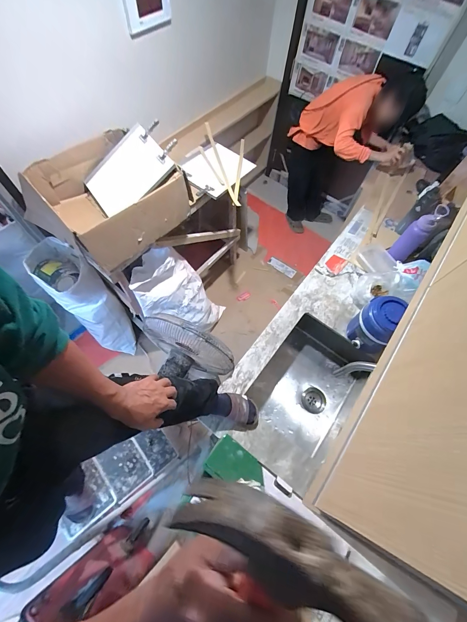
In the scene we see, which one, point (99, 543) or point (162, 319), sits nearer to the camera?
point (99, 543)

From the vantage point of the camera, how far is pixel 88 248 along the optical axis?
118.9cm

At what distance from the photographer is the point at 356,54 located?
3.828 feet

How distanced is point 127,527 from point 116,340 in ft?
3.66

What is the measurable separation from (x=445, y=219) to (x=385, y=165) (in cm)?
64.5

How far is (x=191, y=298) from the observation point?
1.74 meters

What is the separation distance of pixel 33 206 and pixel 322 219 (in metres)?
2.14

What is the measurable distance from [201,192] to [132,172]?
1.137 ft

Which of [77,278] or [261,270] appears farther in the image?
[261,270]

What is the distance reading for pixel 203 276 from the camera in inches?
91.19

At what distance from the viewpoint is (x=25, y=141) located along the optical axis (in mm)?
1260

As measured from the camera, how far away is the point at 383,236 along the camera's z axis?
137.5cm

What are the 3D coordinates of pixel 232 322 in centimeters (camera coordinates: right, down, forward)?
(-1.0, 9.4, 231.6)

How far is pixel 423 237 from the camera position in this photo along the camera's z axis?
1138 millimetres

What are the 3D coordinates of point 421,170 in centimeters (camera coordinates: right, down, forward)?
(99.7, -74.8, 144.9)

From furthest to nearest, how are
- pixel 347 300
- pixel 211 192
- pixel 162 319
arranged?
pixel 162 319 > pixel 211 192 > pixel 347 300

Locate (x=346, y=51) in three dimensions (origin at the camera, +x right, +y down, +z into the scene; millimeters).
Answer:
(485, -1120, 1174)

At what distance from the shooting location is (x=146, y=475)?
1.33m

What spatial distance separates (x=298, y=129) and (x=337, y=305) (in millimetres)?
1290

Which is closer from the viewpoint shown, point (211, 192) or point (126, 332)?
point (211, 192)

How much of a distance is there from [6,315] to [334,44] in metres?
1.87

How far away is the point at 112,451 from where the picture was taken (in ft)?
4.55

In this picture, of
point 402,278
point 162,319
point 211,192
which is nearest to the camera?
point 402,278
